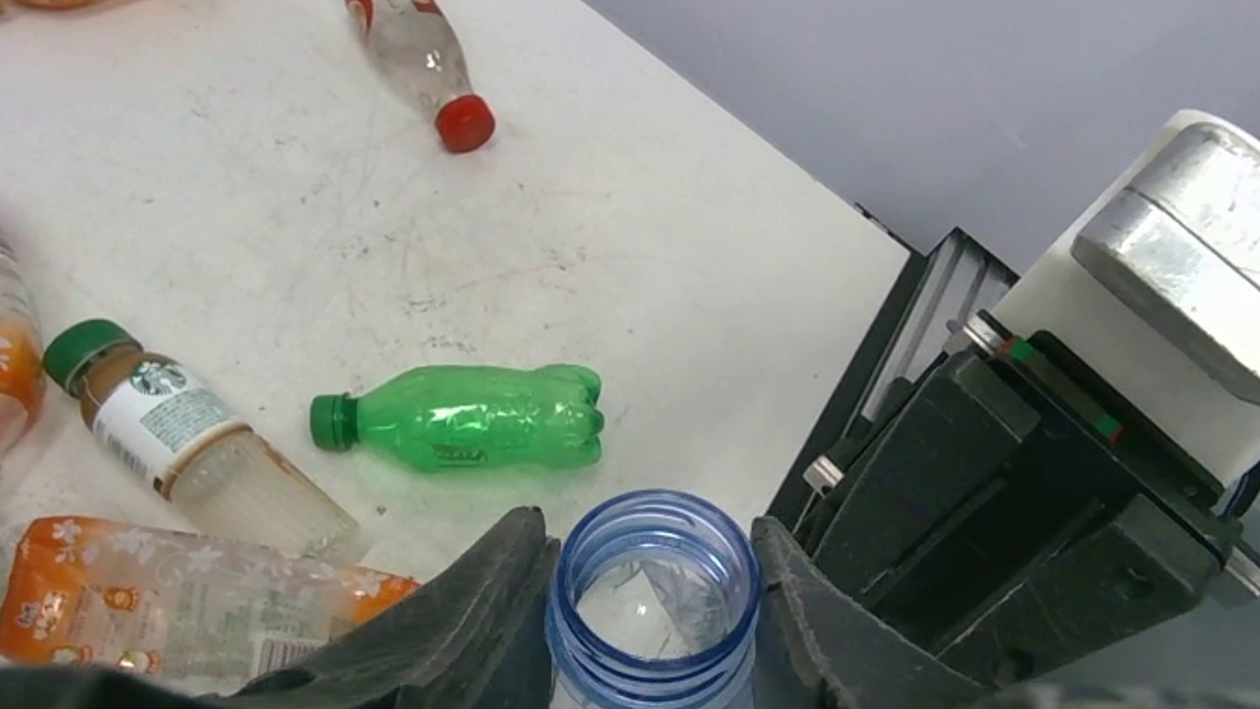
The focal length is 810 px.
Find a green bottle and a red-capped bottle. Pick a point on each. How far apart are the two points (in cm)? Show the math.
Green bottle: pixel (455, 418), depth ~ 44.3 cm
Red-capped bottle: pixel (400, 25), depth ~ 55.9 cm
Difference in the image plane ~ 28.5 cm
Depth difference = 55.9 - 44.3 = 11.6 cm
Distance = sqrt(difference in the image plane**2 + depth difference**2) = sqrt(28.5**2 + 11.6**2) = 30.8 cm
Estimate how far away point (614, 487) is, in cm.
51.9
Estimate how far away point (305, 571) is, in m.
0.37
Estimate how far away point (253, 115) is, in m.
0.54
